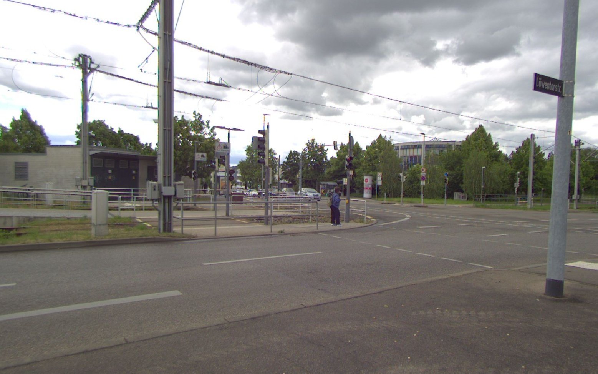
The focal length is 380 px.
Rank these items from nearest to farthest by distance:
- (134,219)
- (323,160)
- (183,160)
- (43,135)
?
(134,219), (183,160), (43,135), (323,160)

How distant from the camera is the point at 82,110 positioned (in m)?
21.7

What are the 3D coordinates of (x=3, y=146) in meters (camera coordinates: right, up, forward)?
(-26.28, 3.46, 32.67)

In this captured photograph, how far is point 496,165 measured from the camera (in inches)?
2344

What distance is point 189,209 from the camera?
63.3 ft

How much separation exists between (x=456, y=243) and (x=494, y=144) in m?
64.3

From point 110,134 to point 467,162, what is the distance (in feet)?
166

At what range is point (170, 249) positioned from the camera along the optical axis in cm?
845

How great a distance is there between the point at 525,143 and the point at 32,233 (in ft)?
247

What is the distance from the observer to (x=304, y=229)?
1293 centimetres

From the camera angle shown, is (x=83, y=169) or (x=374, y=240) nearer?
(x=374, y=240)

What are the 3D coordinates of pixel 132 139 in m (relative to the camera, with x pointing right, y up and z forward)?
(-26.08, 7.14, 58.30)

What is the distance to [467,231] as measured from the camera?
13.7 meters

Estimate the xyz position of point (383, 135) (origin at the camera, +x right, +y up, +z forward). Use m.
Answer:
(14.01, 8.14, 63.21)

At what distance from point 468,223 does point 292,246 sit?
11057 millimetres

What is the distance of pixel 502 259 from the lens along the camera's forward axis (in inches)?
331

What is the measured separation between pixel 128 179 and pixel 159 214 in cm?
2171

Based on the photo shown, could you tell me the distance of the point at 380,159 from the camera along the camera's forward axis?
6317 centimetres

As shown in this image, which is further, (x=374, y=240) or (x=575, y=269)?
(x=374, y=240)

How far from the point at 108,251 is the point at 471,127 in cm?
7098

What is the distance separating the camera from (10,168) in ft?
90.9

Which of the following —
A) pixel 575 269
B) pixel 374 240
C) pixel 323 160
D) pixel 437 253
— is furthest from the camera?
pixel 323 160

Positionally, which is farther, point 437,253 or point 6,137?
point 6,137
